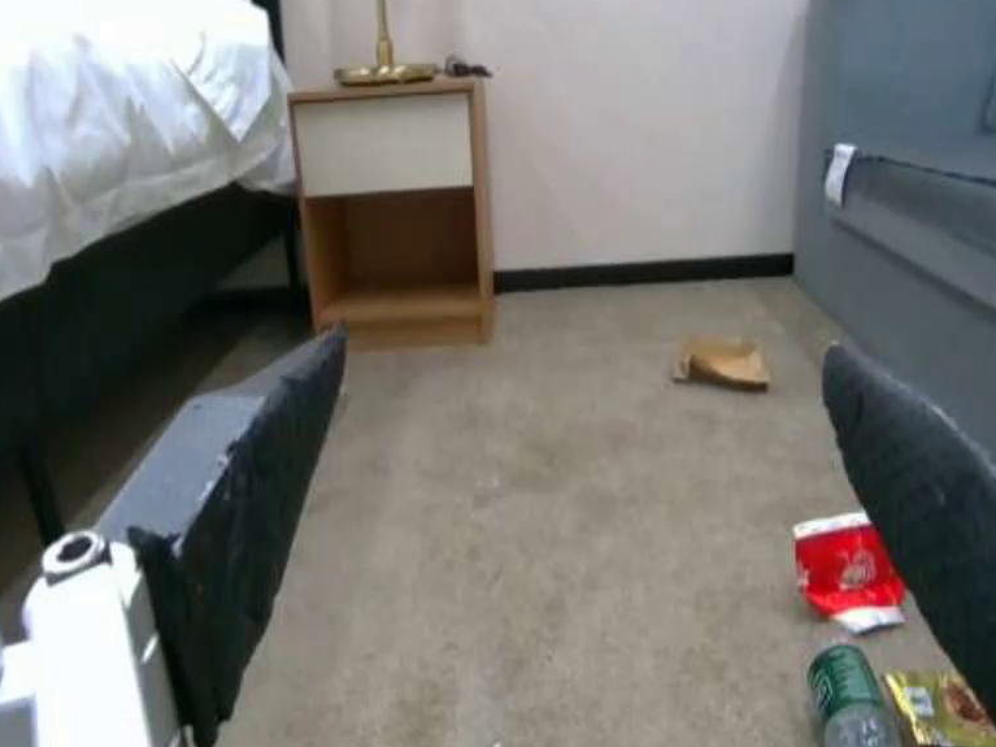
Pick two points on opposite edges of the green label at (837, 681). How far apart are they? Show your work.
Physical size ≈ 5.5 cm
Opposite edges: (812, 691), (872, 670)
Size in the image = sqrt((872 - 812)^2 + (691 - 670)^2) = 64 px
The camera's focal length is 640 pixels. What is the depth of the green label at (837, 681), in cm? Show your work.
Distance from the camera = focal length * physical size / size in the image = 640 * 5.5 / 64 = 55.0 cm
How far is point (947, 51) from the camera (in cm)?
145.8
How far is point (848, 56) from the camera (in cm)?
149.4
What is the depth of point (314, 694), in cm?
68.7
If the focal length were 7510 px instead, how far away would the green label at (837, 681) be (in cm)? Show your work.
Distance from the camera = focal length * physical size / size in the image = 7510 * 5.5 / 64 = 645.4 cm
